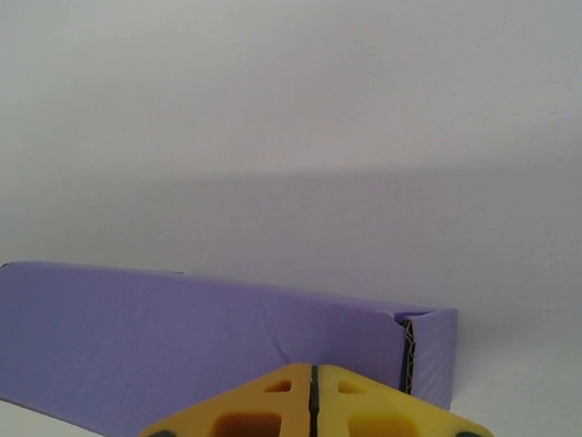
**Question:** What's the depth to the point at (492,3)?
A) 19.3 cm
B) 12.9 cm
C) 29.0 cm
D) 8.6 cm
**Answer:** A

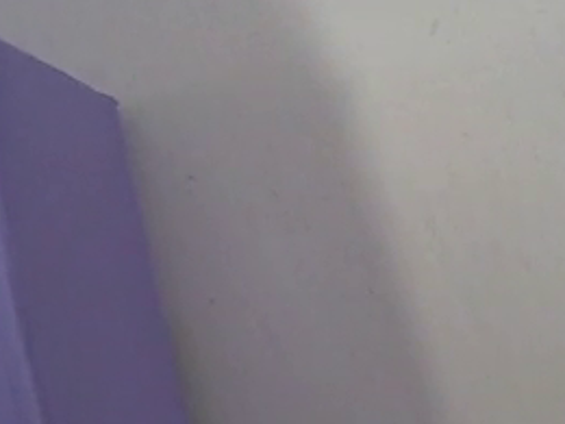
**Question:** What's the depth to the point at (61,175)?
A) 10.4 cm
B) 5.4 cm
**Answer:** A

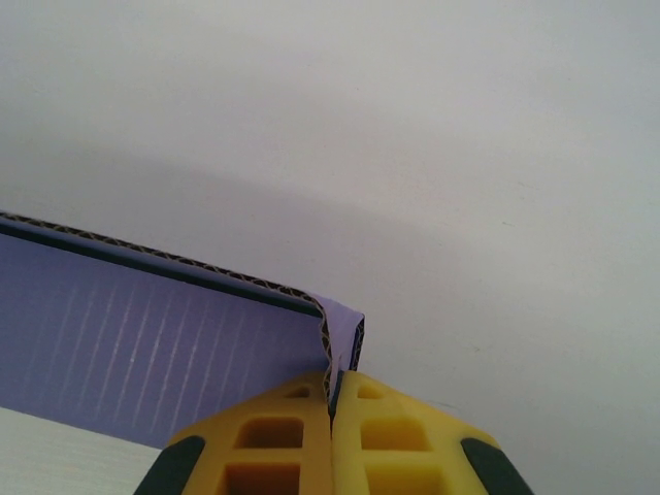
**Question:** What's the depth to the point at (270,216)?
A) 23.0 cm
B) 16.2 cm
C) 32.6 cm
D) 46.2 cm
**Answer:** A

